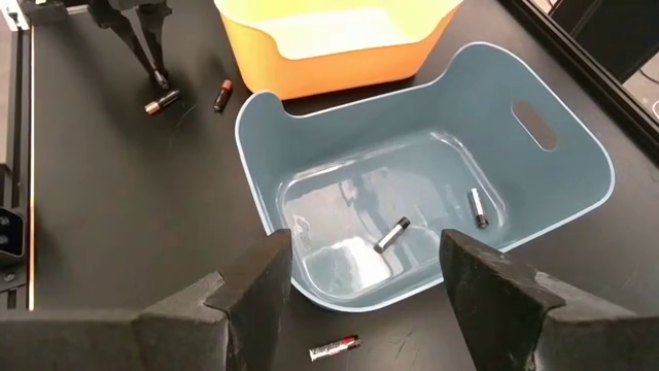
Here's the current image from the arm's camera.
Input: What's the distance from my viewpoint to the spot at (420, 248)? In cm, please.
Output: 34.9
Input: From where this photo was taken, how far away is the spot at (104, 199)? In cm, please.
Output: 35.5
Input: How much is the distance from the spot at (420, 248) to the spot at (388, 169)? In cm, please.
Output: 10.1
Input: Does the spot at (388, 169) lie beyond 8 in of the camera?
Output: yes
